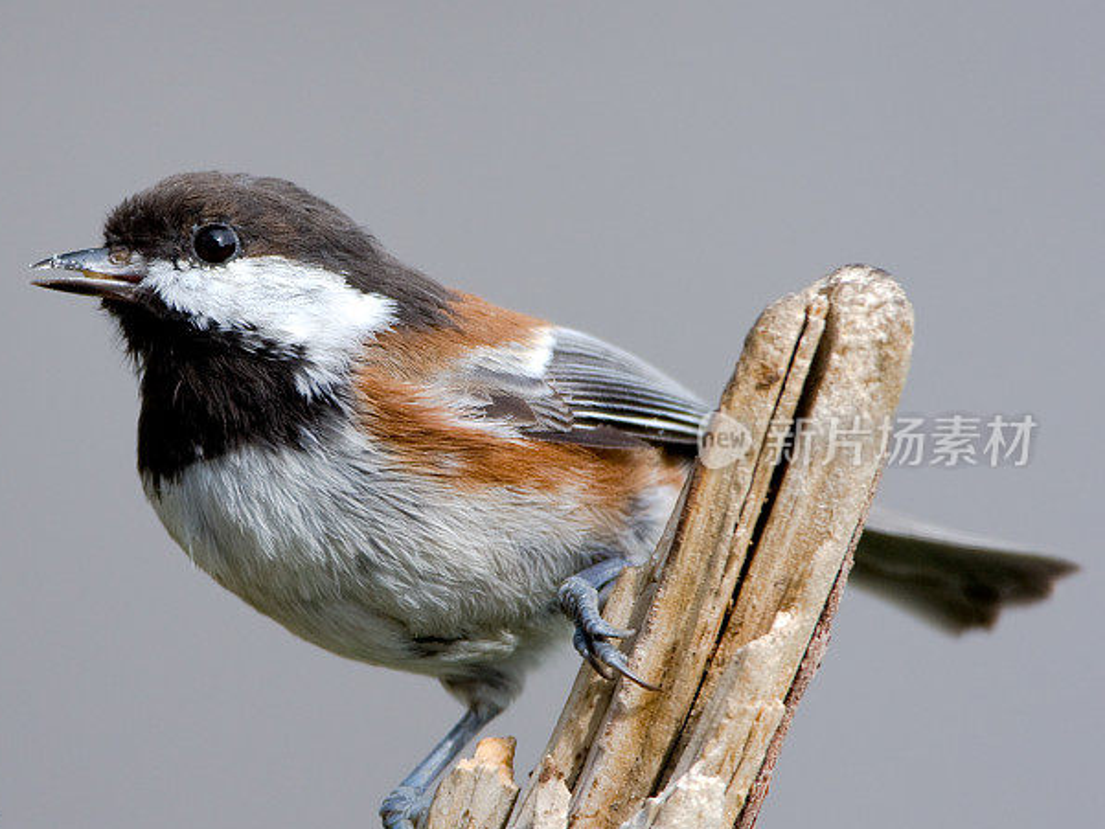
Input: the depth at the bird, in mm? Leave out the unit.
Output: 180
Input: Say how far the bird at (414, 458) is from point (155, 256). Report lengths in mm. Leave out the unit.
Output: 32
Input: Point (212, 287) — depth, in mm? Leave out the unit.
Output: 183
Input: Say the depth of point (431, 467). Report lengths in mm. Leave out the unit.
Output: 180
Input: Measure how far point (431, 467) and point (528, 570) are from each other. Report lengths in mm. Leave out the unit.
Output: 15
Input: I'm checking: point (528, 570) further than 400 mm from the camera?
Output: nope
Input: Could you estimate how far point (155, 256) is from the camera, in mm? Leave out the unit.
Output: 185
